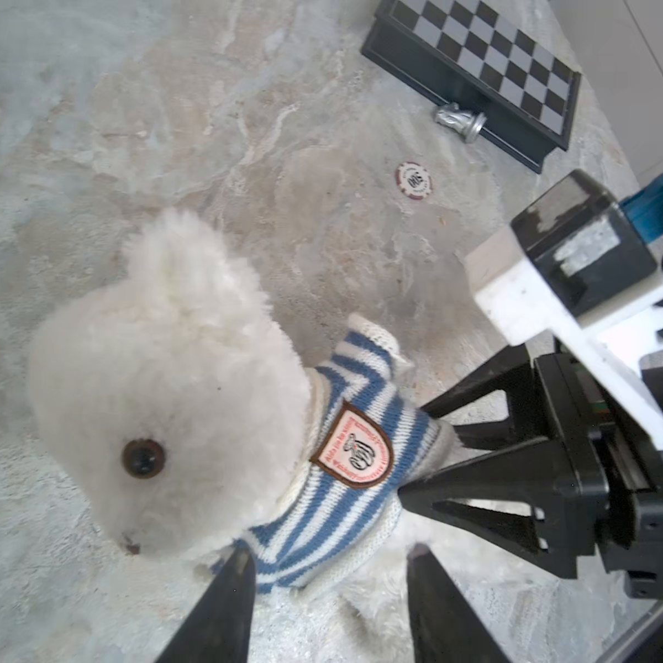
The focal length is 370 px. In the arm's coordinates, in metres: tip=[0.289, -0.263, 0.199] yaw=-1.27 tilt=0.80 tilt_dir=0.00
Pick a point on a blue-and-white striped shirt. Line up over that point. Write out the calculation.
Blue-and-white striped shirt: at (352, 459)
Going straight down, the gripper lands at: (271, 523)
Gap right in the picture ~ 0.035 m
Gap up in the picture ~ 0.027 m
Picture right, in the arm's axes = (cos(yaw), sin(yaw)) = (cos(-1.27), sin(-1.27)) = (0.296, -0.955)
Picture up, in the arm's axes = (-sin(yaw), cos(yaw)) = (0.955, 0.296)
Move = gap right * picture right + gap up * picture up = 0.035 * (0.296, -0.955) + 0.027 * (0.955, 0.296) = (0.036, -0.025) m
Target = tip + move = (0.289, -0.263) + (0.036, -0.025) = (0.325, -0.288) m
Length of the move = sqrt(0.036**2 + (-0.025)**2) = 0.044 m
Already lined up (within 0.02 m)? 0.044 >= 0.02, so no
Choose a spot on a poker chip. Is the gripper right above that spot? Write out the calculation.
Poker chip: at (414, 180)
Going straight down, the gripper lands at: (271, 523)
Gap right in the picture ~ 0.150 m
Gap up in the picture ~ 0.292 m
Picture right, in the arm's axes = (cos(yaw), sin(yaw)) = (cos(-1.27), sin(-1.27)) = (0.296, -0.955)
Picture up, in the arm's axes = (-sin(yaw), cos(yaw)) = (0.955, 0.296)
Move = gap right * picture right + gap up * picture up = 0.150 * (0.296, -0.955) + 0.292 * (0.955, 0.296) = (0.323, -0.057) m
Target = tip + move = (0.289, -0.263) + (0.323, -0.057) = (0.612, -0.320) m
Length of the move = sqrt(0.323**2 + (-0.057)**2) = 0.328 m
Lined up (within 0.02 m)? 0.328 >= 0.02, so no
